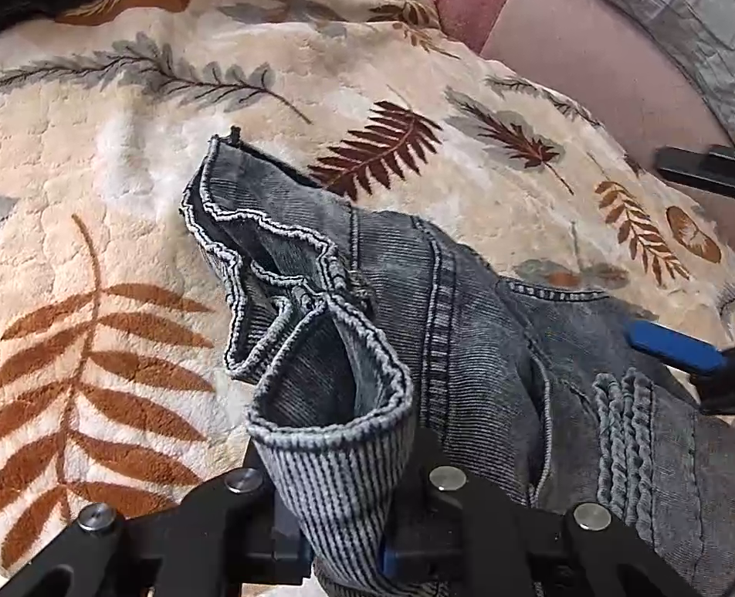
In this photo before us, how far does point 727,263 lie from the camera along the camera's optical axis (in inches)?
21.39

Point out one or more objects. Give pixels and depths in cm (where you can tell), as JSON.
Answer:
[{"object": "cream plush leaf-print blanket", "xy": [29, 200], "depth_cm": 17.6}, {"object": "faded grey-blue denim pants", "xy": [494, 347]}]

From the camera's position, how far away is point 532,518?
0.252ft

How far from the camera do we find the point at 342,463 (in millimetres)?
65

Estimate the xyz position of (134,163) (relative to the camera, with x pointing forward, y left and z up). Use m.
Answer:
(0.212, 0.117, 0.067)

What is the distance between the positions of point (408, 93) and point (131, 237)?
295 millimetres

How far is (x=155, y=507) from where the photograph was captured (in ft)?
0.465

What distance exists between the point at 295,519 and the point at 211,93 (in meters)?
0.278

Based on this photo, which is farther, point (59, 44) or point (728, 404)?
point (59, 44)

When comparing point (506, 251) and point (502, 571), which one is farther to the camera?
point (506, 251)

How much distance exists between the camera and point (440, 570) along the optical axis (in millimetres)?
73

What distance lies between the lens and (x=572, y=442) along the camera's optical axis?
0.714 feet

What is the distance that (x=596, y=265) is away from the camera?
36.0 cm

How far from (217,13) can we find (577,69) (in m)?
0.504

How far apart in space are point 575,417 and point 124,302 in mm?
222

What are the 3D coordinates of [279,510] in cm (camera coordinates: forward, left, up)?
(8.0, 1.5, -3.9)

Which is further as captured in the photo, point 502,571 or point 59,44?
point 59,44

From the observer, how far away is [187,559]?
6.1 centimetres
